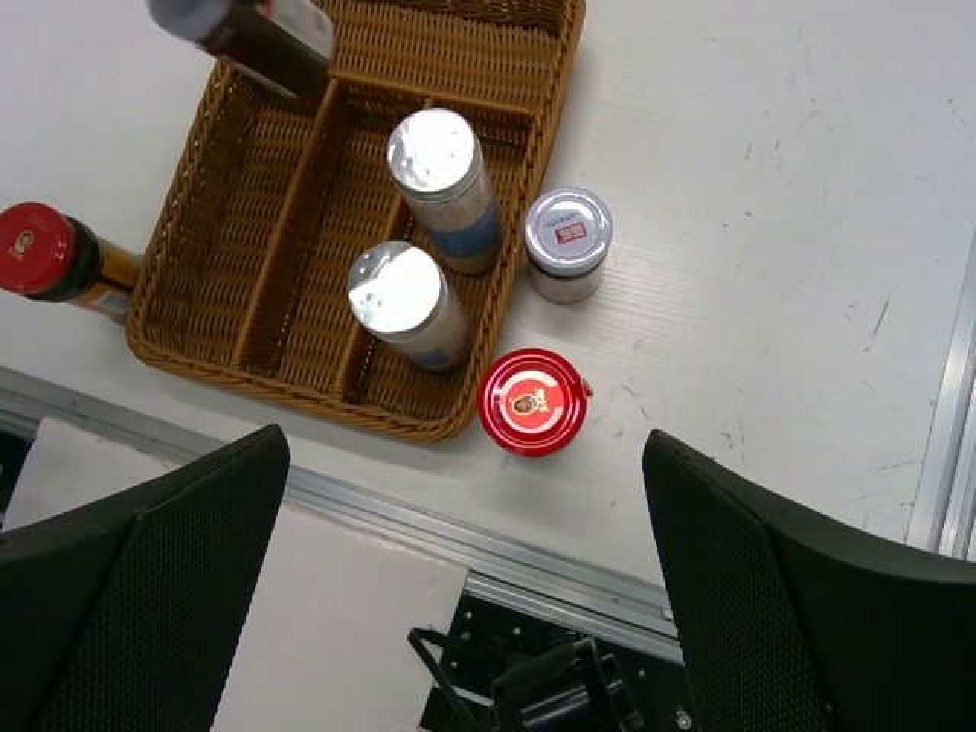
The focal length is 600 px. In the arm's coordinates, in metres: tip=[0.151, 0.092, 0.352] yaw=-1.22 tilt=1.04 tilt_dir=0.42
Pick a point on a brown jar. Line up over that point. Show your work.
Brown jar: pixel (52, 258)
Spot straight below the gripper: (518, 455)
Gap right in the picture ≈ -0.323 m
Gap up in the picture ≈ 0.134 m
Picture right, in the arm's axes = (cos(yaw), sin(yaw)) = (cos(-1.22), sin(-1.22)) = (0.344, -0.939)
Picture up, in the arm's axes = (-sin(yaw), cos(yaw)) = (0.939, 0.344)
Move = gap right · picture right + gap up · picture up = -0.323 · (0.344, -0.939) + 0.134 · (0.939, 0.344) = (0.015, 0.349) m
New position = tip + move = (0.151, 0.092) + (0.015, 0.349) = (0.166, 0.441) m
Length of the move = √(0.015² + 0.349²) = 0.349 m
Lined up before moving (within 0.02 m)? 0.349 ≥ 0.02, so no
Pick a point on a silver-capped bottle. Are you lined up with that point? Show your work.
Silver-capped bottle: pixel (435, 156)
Spot straight below the gripper: (518, 455)
Gap right in the picture ≈ -0.048 m
Gap up in the picture ≈ 0.180 m
Picture right, in the arm's axes = (cos(yaw), sin(yaw)) = (cos(-1.22), sin(-1.22)) = (0.344, -0.939)
Picture up, in the arm's axes = (-sin(yaw), cos(yaw)) = (0.939, 0.344)
Move = gap right · picture right + gap up · picture up = -0.048 · (0.344, -0.939) + 0.180 · (0.939, 0.344) = (0.153, 0.107) m
New position = tip + move = (0.151, 0.092) + (0.153, 0.107) = (0.304, 0.199) m
Length of the move = √(0.153² + 0.107²) = 0.187 m
Lined up (within 0.02 m)? 0.187 ≥ 0.02, so no
